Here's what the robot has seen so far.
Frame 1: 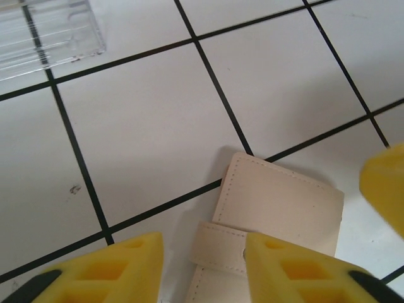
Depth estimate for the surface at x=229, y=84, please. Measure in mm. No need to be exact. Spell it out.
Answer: one hundred seventy-four millimetres
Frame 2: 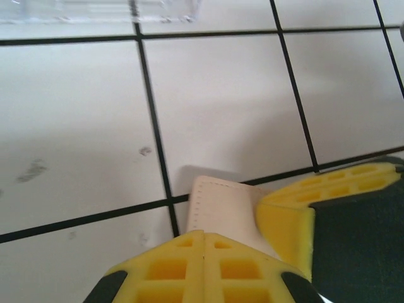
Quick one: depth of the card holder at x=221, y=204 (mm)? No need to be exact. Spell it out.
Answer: one hundred thirty-two millimetres
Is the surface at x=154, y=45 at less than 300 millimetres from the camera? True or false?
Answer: true
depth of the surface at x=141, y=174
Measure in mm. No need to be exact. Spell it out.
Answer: one hundred thirty-eight millimetres
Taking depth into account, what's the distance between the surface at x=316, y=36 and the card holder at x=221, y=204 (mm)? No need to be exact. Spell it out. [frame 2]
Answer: one hundred forty-seven millimetres
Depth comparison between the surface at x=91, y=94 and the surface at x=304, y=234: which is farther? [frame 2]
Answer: the surface at x=91, y=94
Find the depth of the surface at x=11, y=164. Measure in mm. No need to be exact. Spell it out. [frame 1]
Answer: one hundred forty-three millimetres
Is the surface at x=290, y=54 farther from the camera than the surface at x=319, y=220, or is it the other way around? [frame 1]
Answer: the surface at x=290, y=54
